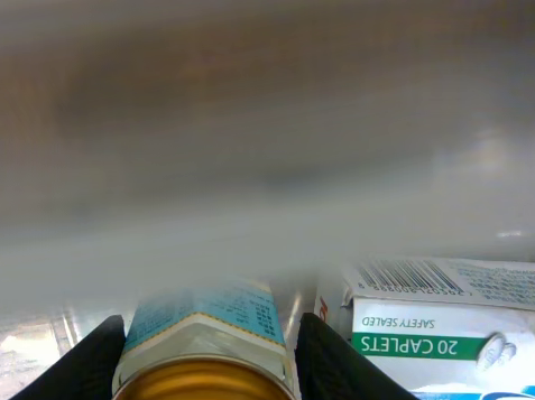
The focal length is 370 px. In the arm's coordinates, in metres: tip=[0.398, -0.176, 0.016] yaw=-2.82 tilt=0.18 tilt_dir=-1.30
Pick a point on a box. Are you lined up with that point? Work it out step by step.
Box: pixel (460, 323)
Where the gripper would land: (213, 283)
Offset right in the picture ≈ 0.056 m
Offset up in the picture ≈ 0.011 m, ignoring height (the point only appears below the landing spot because of the viewpoint)
Picture right, in the arm's axes = (cos(yaw), sin(yaw)) = (cos(-2.82), sin(-2.82)) = (-0.949, -0.316)
Picture up, in the arm's axes = (-sin(yaw), cos(yaw)) = (0.316, -0.949)
Move = offset right × picture right + offset up × picture up = 0.056 × (-0.949, -0.316) + 0.011 × (0.316, -0.949) = (-0.050, -0.028) m
New position = tip + move = (0.398, -0.176) + (-0.050, -0.028) = (0.348, -0.204) m
Distance to move = √((-0.050)² + (-0.028)²) = 0.057 m
Lined up (within 0.02 m)? 0.057 ≥ 0.02, so no
